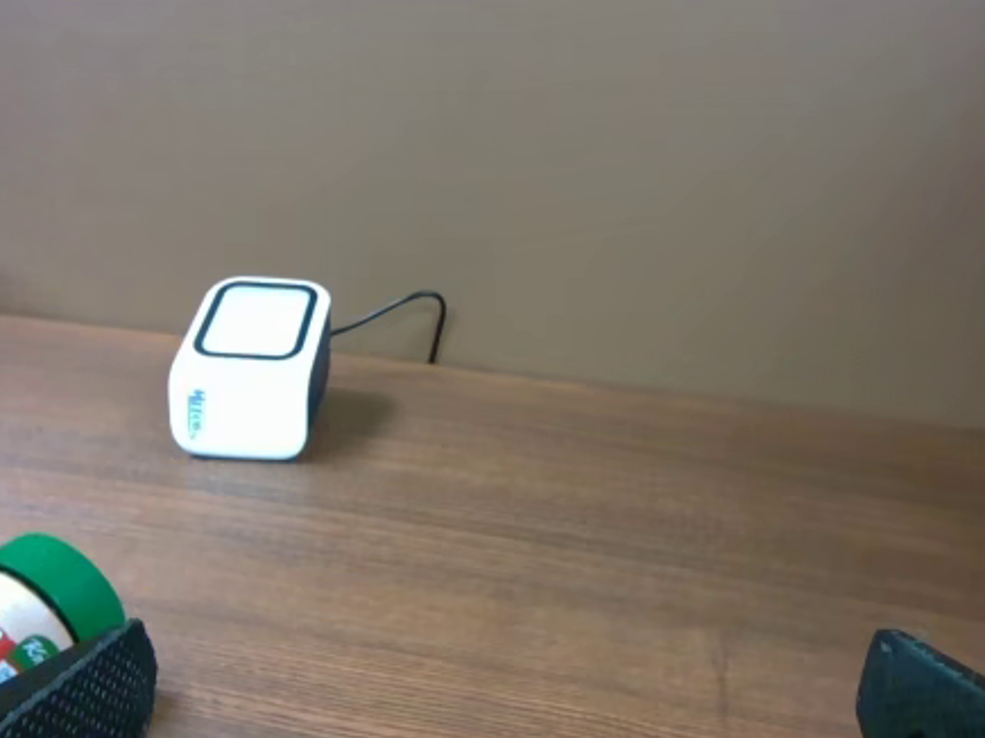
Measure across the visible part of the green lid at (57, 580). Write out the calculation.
Actual size ≈ 2.2 cm
Opposite edges: (44, 599), (78, 551)
Size in pixels = √((78 - 44)² + (599 - 551)²) = 59 px
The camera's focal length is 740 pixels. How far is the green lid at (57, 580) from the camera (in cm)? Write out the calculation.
Distance from the camera = focal length · actual size / size in pixels = 740 · 2.2 / 59 = 27.6 cm
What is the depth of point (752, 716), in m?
0.324
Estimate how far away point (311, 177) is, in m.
0.590
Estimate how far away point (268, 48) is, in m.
0.551
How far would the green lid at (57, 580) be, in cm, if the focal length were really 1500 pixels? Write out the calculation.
Distance from the camera = focal length · actual size / size in pixels = 1500 · 2.2 / 59 = 55.9 cm
